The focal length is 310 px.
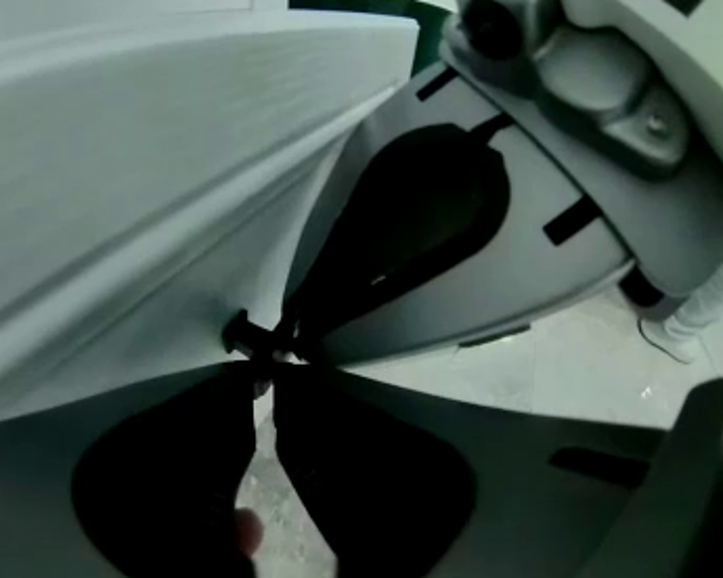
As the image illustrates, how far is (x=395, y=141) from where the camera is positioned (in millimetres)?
98

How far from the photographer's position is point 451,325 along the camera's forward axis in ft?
0.26

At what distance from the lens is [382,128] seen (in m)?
0.10

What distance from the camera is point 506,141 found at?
79 mm

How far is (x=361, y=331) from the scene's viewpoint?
92mm

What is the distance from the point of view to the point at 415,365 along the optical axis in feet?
2.27

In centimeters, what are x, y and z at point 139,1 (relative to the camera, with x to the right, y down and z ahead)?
(-9.4, -13.1, 8.1)

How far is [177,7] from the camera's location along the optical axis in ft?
0.33

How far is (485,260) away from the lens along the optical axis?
0.256ft

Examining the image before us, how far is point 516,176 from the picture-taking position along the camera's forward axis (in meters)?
0.08
